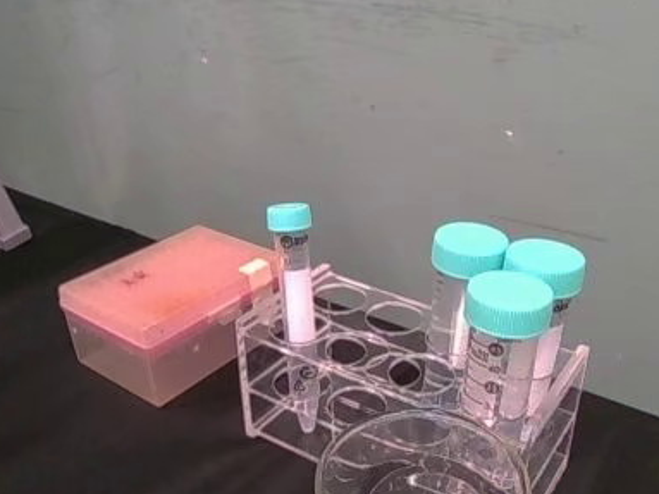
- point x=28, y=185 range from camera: 49.0 inches
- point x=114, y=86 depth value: 39.0 inches
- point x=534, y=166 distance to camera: 26.1 inches
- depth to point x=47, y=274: 21.1 inches
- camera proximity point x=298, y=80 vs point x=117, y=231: point x=117, y=231
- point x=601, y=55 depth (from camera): 23.2 inches
